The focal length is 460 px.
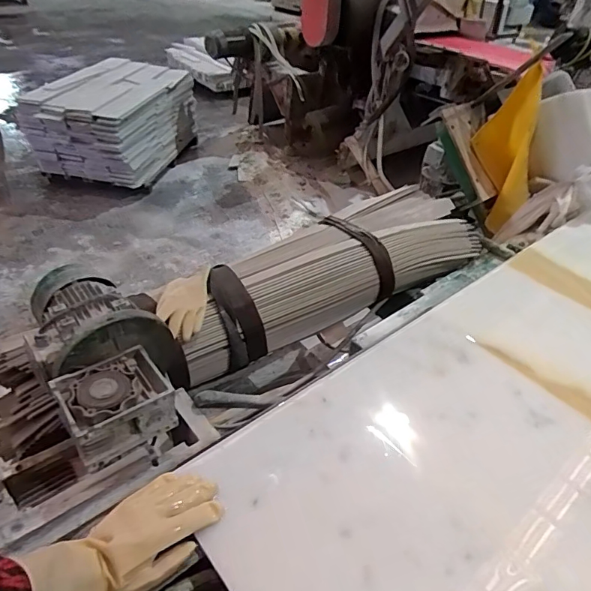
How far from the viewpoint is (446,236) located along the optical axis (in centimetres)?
120.9

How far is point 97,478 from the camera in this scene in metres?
0.66

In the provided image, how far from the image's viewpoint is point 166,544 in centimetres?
54.1

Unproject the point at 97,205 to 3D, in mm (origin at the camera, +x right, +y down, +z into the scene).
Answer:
(-1152, -522, 2657)

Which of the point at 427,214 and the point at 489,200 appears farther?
the point at 489,200

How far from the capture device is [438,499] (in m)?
0.64

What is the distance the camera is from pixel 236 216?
8.540 feet

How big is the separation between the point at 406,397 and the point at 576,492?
0.27m

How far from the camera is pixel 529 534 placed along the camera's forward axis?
59.8 centimetres

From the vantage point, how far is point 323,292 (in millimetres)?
1081

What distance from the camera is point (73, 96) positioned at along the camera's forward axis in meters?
2.34

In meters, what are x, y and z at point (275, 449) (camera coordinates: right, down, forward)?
(-0.029, 0.228, 0.674)

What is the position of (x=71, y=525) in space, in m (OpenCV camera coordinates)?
(-0.302, 0.310, 0.615)

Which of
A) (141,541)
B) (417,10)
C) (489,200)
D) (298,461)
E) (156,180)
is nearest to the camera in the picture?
(141,541)

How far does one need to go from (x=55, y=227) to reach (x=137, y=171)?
53.8cm

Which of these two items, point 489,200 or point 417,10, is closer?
point 489,200

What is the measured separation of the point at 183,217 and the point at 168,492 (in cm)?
218.3

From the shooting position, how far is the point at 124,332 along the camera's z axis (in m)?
0.72

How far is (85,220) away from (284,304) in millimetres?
1824

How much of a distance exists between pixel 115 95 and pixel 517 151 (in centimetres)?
215.3

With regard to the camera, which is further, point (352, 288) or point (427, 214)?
point (427, 214)

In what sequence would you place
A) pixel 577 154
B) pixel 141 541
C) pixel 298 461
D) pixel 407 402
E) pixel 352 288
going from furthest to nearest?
pixel 577 154, pixel 352 288, pixel 407 402, pixel 298 461, pixel 141 541

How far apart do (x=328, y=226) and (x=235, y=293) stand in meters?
0.36
